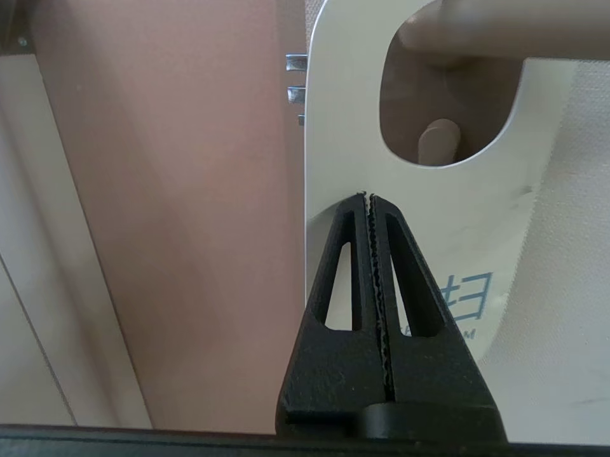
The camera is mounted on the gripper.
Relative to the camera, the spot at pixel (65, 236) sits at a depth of 470 mm.
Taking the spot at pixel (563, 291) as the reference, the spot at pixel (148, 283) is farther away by 283 mm.
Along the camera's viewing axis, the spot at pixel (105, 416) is 545 mm out.
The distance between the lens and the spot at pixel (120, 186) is 433 mm.
